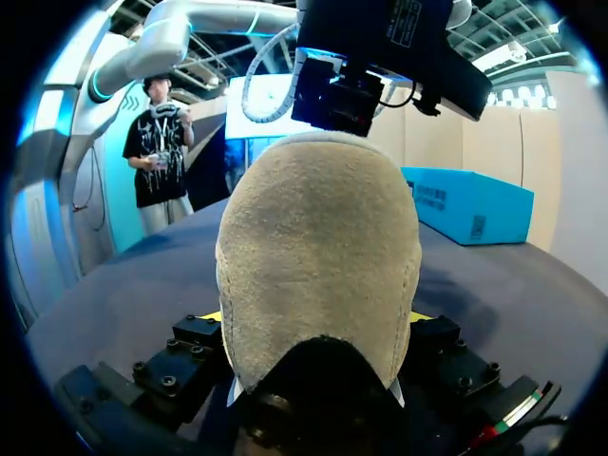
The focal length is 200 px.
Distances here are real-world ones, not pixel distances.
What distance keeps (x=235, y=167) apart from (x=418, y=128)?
1.995 m

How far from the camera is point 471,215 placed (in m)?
0.292

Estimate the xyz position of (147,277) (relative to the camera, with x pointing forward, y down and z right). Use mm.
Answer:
(181, 56, -215)

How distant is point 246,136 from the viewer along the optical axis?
1582 millimetres

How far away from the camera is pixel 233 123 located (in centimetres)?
152.1

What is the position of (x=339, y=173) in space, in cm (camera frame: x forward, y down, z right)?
(5.1, -1.6, 0.6)

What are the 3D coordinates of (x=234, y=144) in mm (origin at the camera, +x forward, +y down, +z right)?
(1818, -930, -872)

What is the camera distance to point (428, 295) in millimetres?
178

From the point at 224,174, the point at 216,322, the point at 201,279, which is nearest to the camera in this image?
the point at 216,322

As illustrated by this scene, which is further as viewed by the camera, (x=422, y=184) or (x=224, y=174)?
(x=224, y=174)

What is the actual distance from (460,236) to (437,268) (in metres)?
0.145

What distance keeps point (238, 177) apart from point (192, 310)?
6.742ft

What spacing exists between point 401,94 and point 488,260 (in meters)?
2.126

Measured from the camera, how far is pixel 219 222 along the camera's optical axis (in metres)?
0.429

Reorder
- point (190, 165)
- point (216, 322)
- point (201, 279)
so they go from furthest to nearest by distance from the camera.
point (190, 165) > point (201, 279) > point (216, 322)

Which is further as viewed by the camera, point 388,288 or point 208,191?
point 208,191

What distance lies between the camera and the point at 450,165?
5.958 feet

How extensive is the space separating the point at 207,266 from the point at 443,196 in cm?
45.5

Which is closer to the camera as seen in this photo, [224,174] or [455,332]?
[455,332]

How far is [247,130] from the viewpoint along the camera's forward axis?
156.2 cm

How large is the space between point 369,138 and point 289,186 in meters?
2.051

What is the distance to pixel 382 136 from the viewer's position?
5.822 feet

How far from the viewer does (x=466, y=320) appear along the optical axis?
0.133 meters
